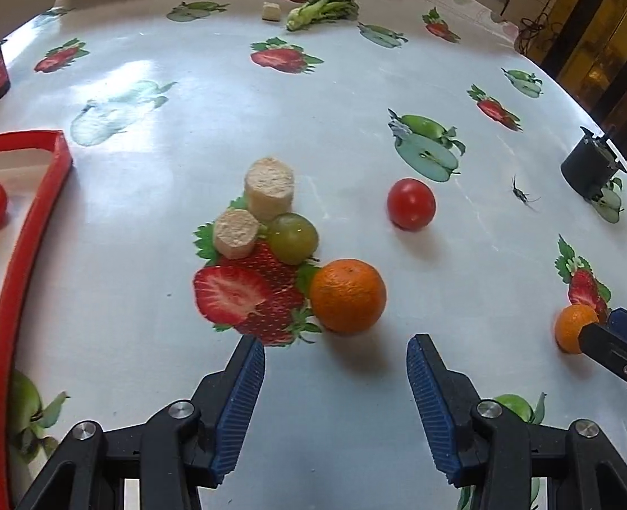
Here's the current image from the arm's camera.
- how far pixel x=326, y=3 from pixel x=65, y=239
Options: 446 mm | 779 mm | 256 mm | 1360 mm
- 446 mm
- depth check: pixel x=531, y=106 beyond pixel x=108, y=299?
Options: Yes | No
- Yes
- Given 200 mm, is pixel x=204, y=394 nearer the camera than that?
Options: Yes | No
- Yes
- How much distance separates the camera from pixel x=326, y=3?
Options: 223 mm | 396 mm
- 396 mm
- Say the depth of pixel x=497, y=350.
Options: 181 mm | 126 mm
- 181 mm
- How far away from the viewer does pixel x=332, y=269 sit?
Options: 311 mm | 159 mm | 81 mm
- 159 mm
